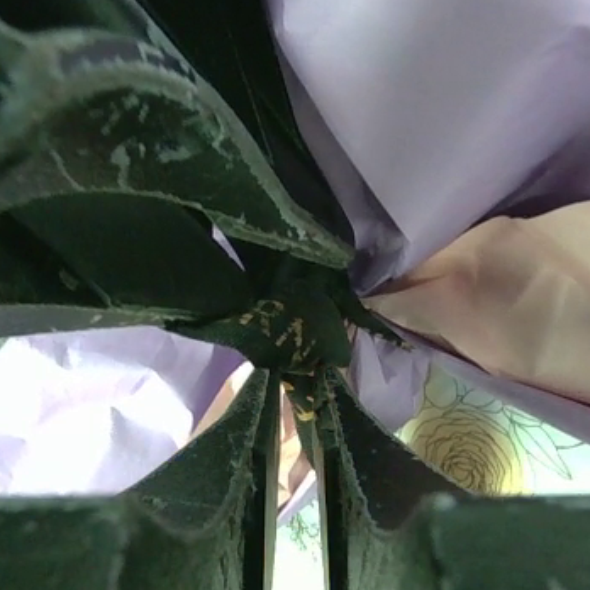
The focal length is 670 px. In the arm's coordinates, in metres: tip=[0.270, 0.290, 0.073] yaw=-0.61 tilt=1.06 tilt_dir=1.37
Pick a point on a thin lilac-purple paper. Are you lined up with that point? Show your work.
Thin lilac-purple paper: pixel (478, 22)
Spot straight below the gripper: (377, 370)
Error right in the picture ≈ 0.062 m
Error up in the picture ≈ 0.046 m
Picture right, in the arm's axes = (cos(yaw), sin(yaw)) = (cos(-0.61), sin(-0.61)) = (0.820, -0.573)
Picture up, in the arm's axes = (-sin(yaw), cos(yaw)) = (0.573, 0.820)
Move = error right × picture right + error up × picture up = 0.062 × (0.820, -0.573) + 0.046 × (0.573, 0.820) = (0.077, 0.002) m
New position = tip + move = (0.270, 0.290) + (0.077, 0.002) = (0.347, 0.292) m
Distance to move = √(0.077² + 0.002²) = 0.077 m
Lined up (within 0.02 m)? 0.077 ≥ 0.02, so no
